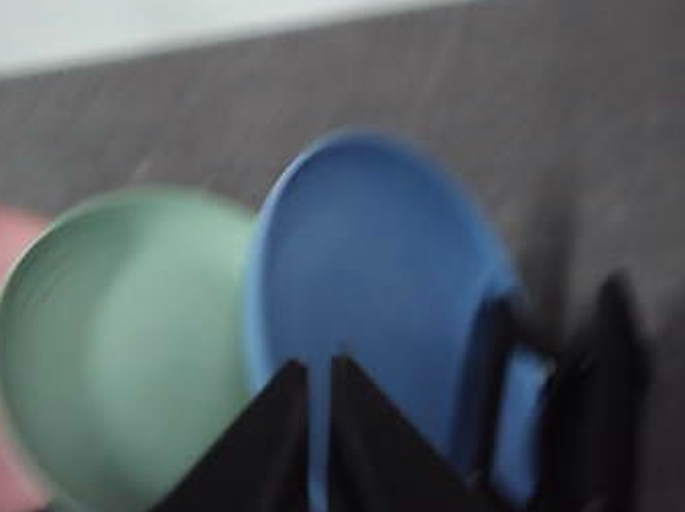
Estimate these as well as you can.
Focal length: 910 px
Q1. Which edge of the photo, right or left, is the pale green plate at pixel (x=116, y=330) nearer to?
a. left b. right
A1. a

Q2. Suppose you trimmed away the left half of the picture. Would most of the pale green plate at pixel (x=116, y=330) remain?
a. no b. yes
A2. a

